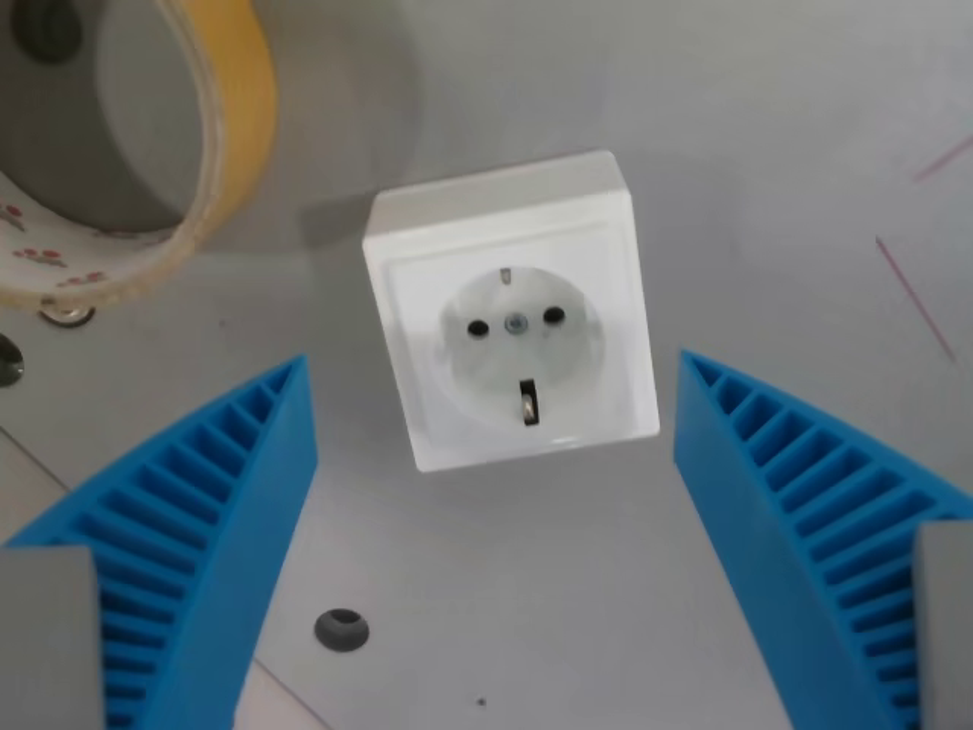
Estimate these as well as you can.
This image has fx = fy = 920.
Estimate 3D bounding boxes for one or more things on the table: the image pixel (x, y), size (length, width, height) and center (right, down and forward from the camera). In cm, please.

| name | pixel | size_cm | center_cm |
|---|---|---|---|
| white power socket | [511, 300] | [6.2, 6.0, 4.9] | [0.7, -1.6, 23.3] |

